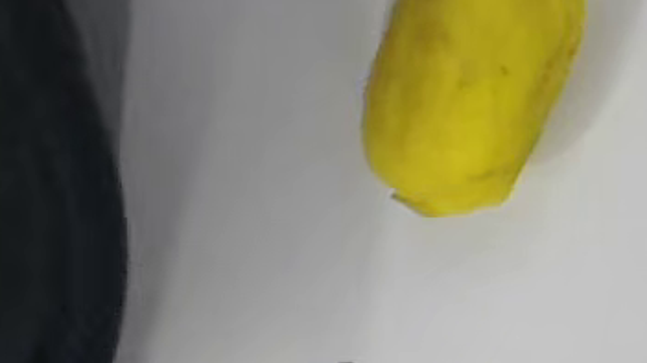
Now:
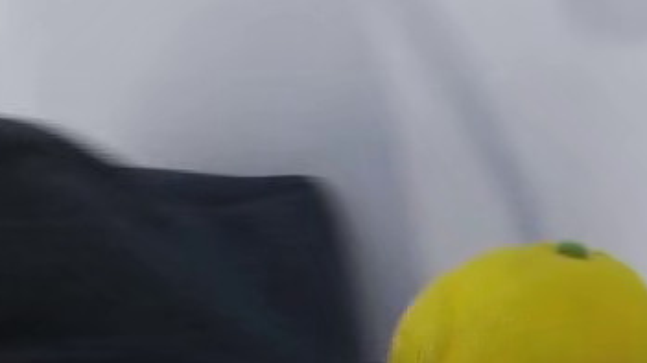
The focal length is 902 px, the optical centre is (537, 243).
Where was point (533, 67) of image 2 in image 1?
out of view
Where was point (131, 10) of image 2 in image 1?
out of view
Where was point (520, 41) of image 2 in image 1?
out of view
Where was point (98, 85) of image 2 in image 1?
out of view
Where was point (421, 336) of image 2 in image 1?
moved
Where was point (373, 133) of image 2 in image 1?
out of view
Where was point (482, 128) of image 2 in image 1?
out of view
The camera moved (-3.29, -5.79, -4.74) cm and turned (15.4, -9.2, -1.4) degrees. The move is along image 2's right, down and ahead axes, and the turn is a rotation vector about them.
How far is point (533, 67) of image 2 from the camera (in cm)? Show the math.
Match in image 1: out of view, so can't triangulate
Estimated depth: about 32.1 cm
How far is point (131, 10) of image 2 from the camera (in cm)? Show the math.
Match in image 1: out of view, so can't triangulate
Estimated depth: about 37.9 cm
